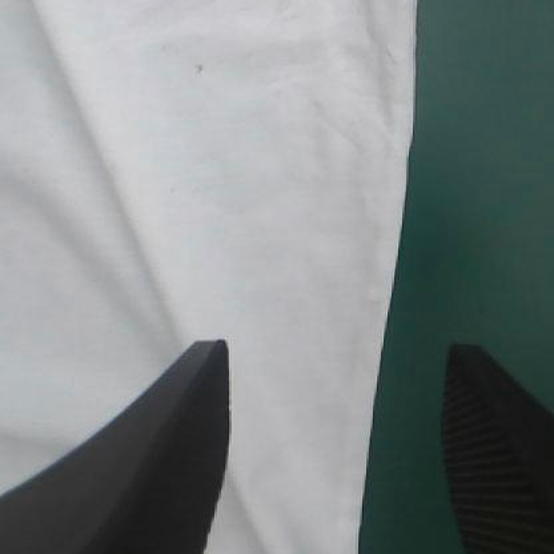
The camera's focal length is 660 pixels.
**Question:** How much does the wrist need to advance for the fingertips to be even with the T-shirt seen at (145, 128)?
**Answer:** 15.7 cm along the approach axis.

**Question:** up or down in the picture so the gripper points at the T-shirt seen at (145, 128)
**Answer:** I'd say up.

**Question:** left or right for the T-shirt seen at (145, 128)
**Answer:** The answer is left.

